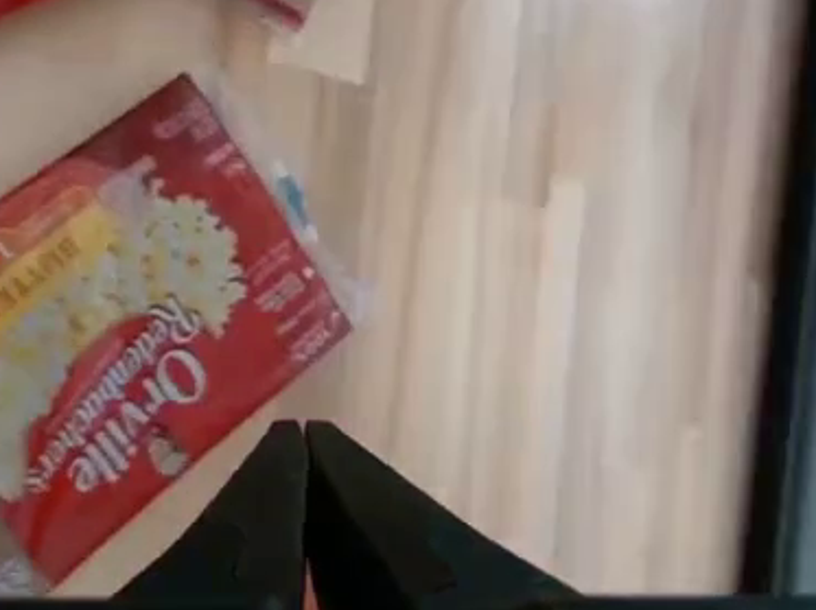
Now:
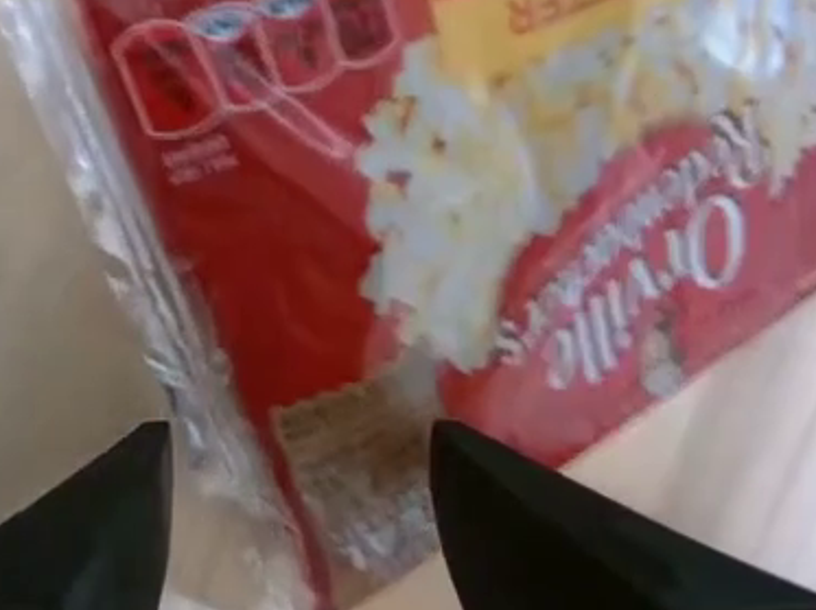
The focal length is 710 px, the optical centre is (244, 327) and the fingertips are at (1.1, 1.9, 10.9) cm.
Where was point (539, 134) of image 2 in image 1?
[24, 364]
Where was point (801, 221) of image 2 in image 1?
[248, 344]
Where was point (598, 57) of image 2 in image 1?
[45, 313]
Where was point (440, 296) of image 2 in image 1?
out of view
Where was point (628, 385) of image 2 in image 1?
[146, 474]
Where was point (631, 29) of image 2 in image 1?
[59, 292]
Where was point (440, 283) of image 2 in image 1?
out of view
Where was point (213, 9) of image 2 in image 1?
out of view
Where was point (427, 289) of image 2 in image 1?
out of view
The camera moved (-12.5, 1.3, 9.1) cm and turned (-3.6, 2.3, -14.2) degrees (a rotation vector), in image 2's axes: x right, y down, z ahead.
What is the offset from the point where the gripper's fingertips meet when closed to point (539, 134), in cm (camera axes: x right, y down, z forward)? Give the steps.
Same point in image 1: (24, 364)
Lens distortion: small
With the camera's turn undone = (24, 364) rotated by (3.6, -2.3, 14.2) degrees = (-5, 261)
Shift in x = -5 − 539 = -544 px
Pixels from centre = -5 − 244 = -249 px
Depth = (focal length × move right − pixels from centre × move ahead) ÷ shift = (710 × (-12.5) − (-249) × 9.1) ÷ (-544) = (-8875 − (-2265.9)) ÷ (-544) = -6609.1 ÷ (-544) = 12.1 cm
Right of the camera = (x − centre x) × depth ÷ focal length = (539 − 244) × 12.1 ÷ 710 = 5.0 cm
Down from the camera = (y − centre y) × depth ÷ focal length = (134 − 327) × 12.1 ÷ 710 = -3.3 cm
Offset = (right, down, depth) − fingertips = (5.0, -3.3, 12.1) − (1.1, 1.9, 10.9) = (3.9, -5.2, 1.2) cm
Is that point where the fingertips would close? no
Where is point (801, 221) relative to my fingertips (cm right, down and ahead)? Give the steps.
Same point in image 1: (248, 344)
Lens distortion: small
With the camera's turn undone = (248, 344) rotated by (3.6, -2.3, 14.2) degrees = (221, 297)
Shift in x = 221 − 801 = -580 px
Pixels from centre = 221 − 244 = -23 px
Depth = (focal length × move right − pixels from centre × move ahead) ÷ shift = (710 × (-12.5) − (-23) × 9.1) ÷ (-580) = (-8875 − (-209.3)) ÷ (-580) = -8665.7 ÷ (-580) = 14.9 cm
Right of the camera ≈ 11.9 cm
Down from the camera ≈ -2.2 cm
Offset = (right, down, depth) − fingertips = (11.9, -2.2, 14.9) − (1.1, 1.9, 10.9) = (10.8, -4.1, 4.0) cm
Is that point where the fingertips would close? no
